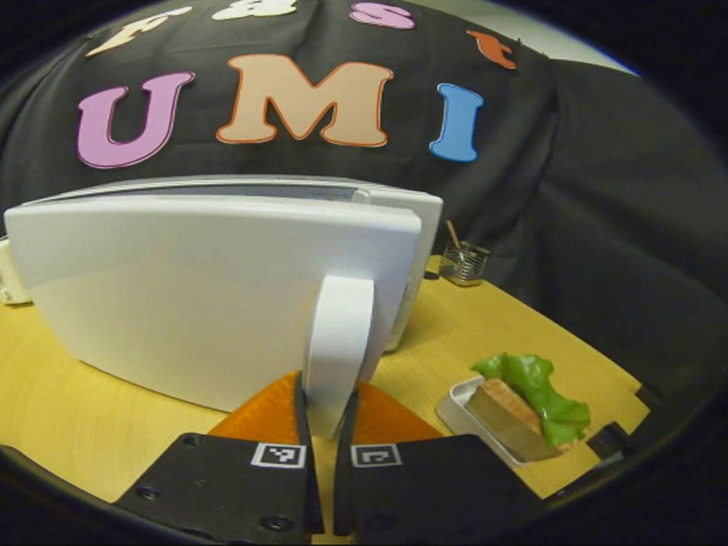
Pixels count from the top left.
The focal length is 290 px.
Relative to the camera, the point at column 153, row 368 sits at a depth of 17 centimeters.
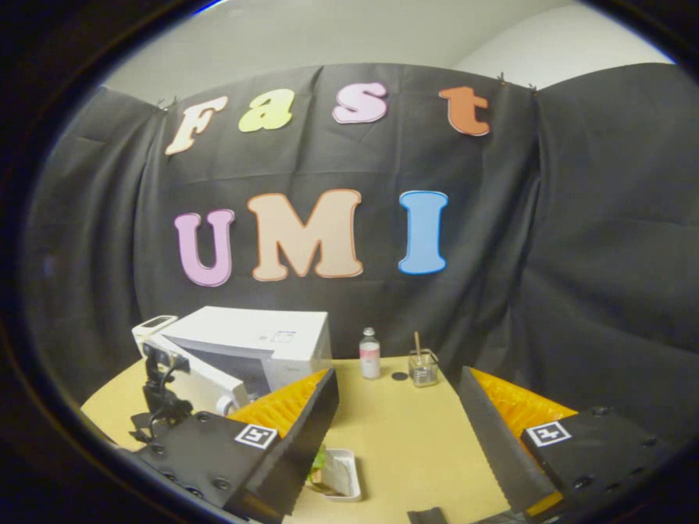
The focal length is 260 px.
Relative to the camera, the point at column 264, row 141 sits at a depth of 79 centimeters.
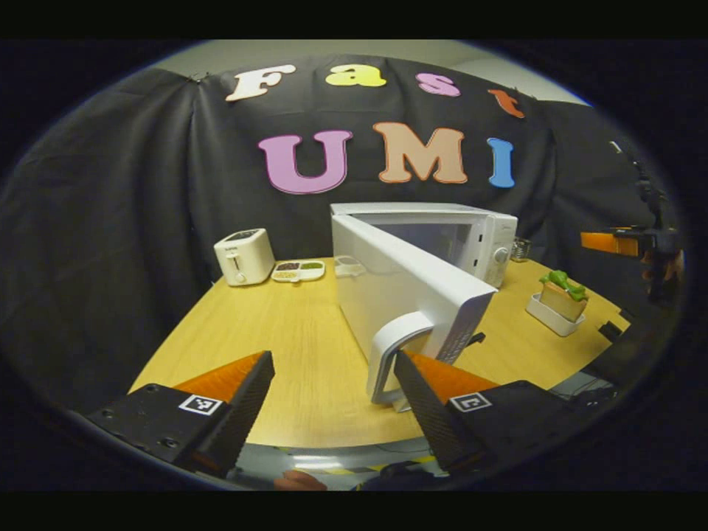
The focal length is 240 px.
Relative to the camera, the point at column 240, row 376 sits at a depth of 10 centimeters.
